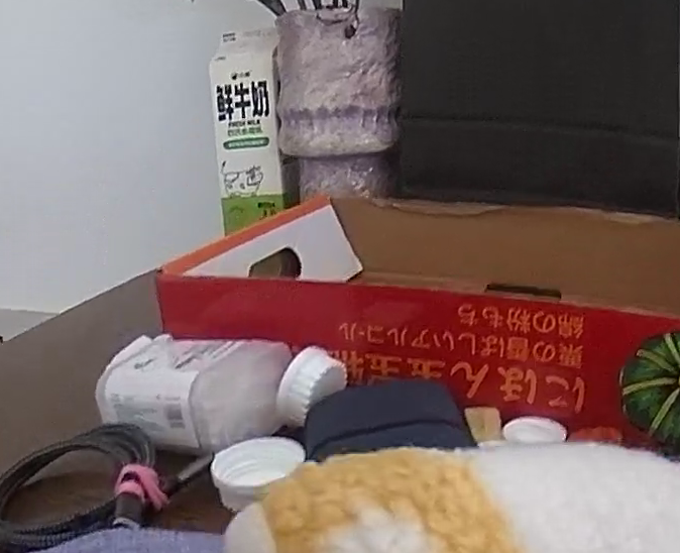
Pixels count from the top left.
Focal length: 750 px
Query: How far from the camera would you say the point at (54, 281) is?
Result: 118.3 cm
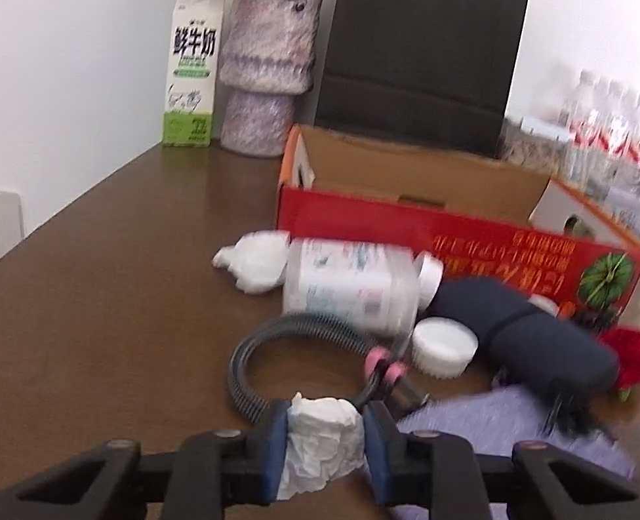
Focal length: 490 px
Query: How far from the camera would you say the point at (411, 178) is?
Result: 58.2 cm
